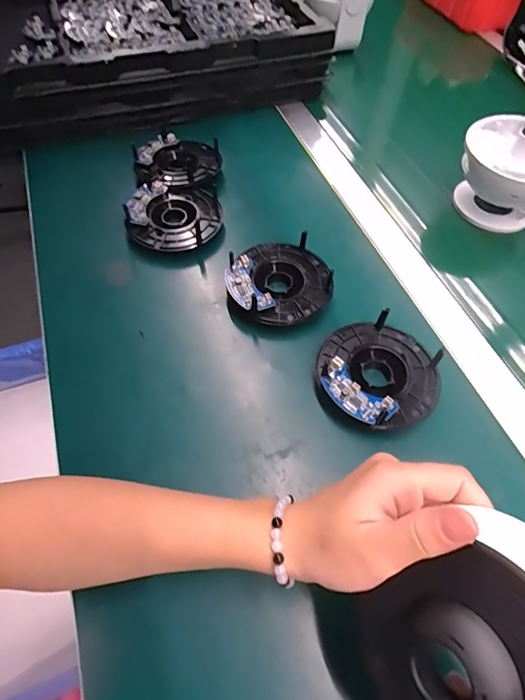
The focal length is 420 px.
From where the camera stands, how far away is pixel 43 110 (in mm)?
492

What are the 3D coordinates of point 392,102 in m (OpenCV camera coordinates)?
(0.336, -0.642, 1.081)

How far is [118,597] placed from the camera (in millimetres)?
264

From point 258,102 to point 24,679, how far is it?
714 mm

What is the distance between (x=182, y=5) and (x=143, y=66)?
18.5 cm

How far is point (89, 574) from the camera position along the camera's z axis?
0.248m

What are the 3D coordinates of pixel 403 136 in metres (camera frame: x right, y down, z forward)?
(0.352, -0.533, 1.042)

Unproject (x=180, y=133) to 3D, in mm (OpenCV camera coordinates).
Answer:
(-101, -267, 514)

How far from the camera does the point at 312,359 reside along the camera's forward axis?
0.369 metres

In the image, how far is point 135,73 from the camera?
48.3 centimetres

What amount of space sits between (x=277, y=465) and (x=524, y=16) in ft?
2.707

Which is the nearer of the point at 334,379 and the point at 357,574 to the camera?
the point at 357,574

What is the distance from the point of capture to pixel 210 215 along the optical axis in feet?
1.483

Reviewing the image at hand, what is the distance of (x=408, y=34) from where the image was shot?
3.134 feet

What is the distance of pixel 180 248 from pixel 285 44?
0.338 meters

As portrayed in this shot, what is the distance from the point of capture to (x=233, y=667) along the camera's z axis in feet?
0.871

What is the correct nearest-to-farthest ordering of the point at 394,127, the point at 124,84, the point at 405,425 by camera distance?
the point at 405,425, the point at 124,84, the point at 394,127

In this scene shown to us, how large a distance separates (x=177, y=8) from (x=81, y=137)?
0.235 metres

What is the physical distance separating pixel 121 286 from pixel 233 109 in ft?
1.023

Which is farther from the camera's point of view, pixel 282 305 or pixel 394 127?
pixel 394 127

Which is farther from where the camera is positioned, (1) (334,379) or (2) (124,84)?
(2) (124,84)

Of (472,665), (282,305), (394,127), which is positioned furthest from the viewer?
(394,127)

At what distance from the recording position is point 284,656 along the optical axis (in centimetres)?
27.0
